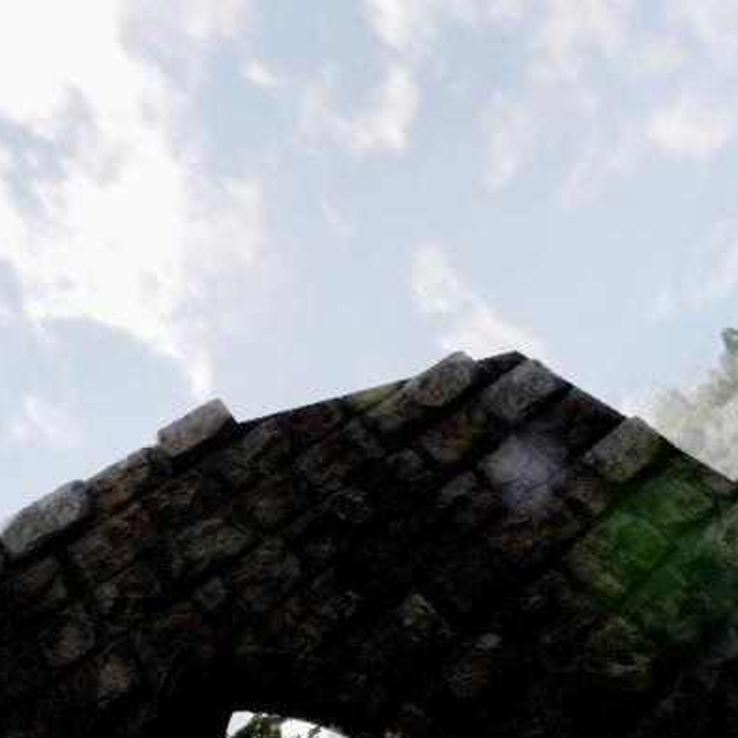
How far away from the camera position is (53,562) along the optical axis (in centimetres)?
451

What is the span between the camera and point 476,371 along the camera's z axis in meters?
4.88

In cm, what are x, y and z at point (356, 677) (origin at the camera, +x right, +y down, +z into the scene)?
(-7, 184, 347)

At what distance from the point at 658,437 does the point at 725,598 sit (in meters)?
1.20

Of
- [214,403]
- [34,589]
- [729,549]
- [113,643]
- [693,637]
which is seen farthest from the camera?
[214,403]

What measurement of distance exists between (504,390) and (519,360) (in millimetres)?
387

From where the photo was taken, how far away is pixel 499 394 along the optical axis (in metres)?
4.66

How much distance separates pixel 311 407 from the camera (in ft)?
16.5

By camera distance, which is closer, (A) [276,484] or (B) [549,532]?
(B) [549,532]

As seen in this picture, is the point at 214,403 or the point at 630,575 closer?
the point at 630,575

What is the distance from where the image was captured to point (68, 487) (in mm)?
4879

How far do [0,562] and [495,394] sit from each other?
385cm

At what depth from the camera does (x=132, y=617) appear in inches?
161

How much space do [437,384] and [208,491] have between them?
1945 mm

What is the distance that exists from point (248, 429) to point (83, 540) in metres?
1.40

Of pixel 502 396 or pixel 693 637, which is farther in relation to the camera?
pixel 502 396

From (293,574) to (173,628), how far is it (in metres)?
0.83

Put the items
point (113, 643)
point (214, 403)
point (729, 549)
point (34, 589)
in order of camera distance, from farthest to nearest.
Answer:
1. point (214, 403)
2. point (34, 589)
3. point (113, 643)
4. point (729, 549)

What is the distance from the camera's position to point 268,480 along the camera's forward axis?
4614mm

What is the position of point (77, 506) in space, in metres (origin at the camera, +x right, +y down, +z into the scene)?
(-2.17, 1.06, 4.75)

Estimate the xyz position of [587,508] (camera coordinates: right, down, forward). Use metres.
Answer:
(1.50, 0.97, 3.92)

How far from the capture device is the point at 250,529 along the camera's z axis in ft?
14.3

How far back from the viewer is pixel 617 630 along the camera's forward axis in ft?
11.0
